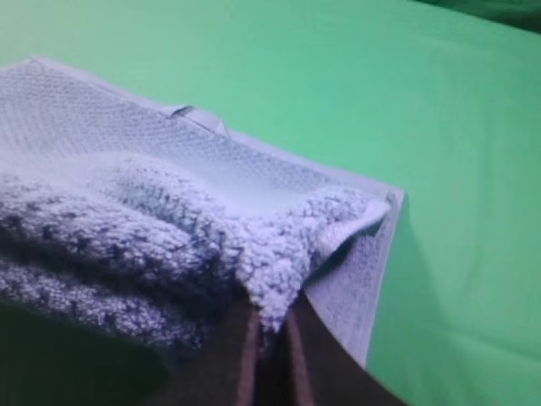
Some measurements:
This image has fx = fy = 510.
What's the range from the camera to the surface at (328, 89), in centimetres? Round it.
53 centimetres.
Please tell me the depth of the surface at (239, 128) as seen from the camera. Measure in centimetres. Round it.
51 centimetres.
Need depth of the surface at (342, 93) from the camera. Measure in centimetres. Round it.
52 centimetres.
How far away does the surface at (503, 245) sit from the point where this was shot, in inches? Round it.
18 inches.
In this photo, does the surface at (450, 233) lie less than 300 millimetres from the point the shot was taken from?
No.
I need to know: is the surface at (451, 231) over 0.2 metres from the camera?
Yes.
